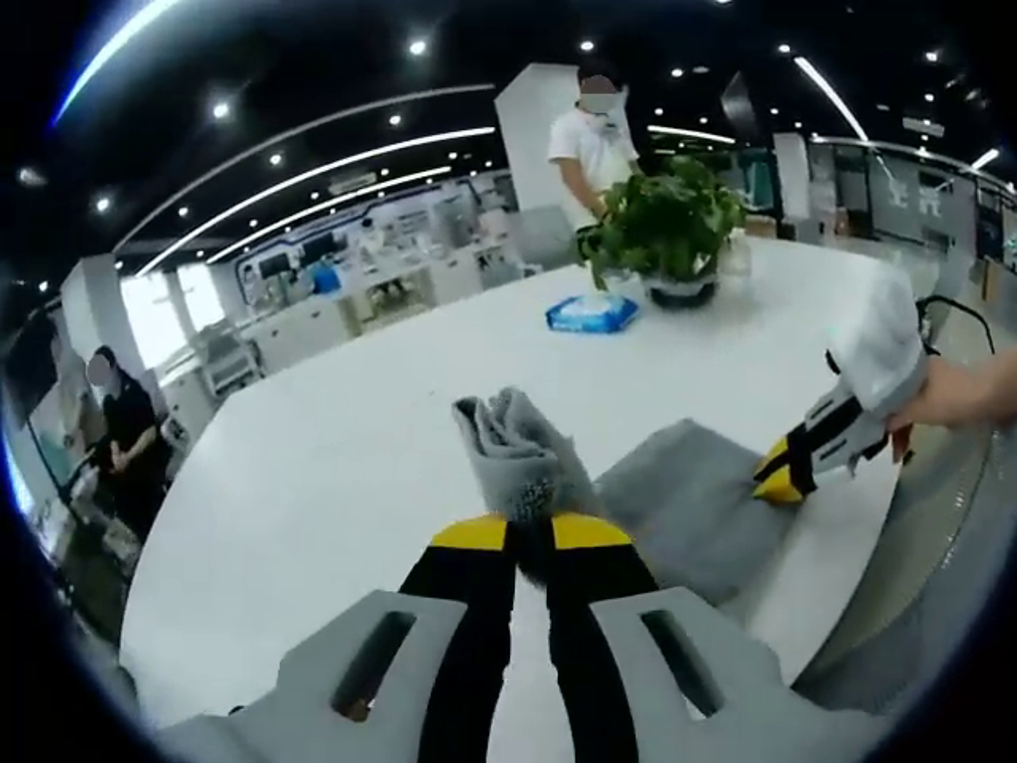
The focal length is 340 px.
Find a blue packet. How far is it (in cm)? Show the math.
Location: (591, 313)
Endpoints: (545, 313), (634, 313)
Size in pixels = 634 - 545 = 89 px
True size: about 18.4 cm
Distance from the camera = focal length * true size / size in pixels = 340 * 18.4 / 89 = 70.3 cm
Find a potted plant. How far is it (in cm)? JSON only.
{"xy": [665, 229], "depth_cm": 56.8}
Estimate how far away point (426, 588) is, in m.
0.064
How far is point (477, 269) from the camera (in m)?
2.763
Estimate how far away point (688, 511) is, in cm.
25.5
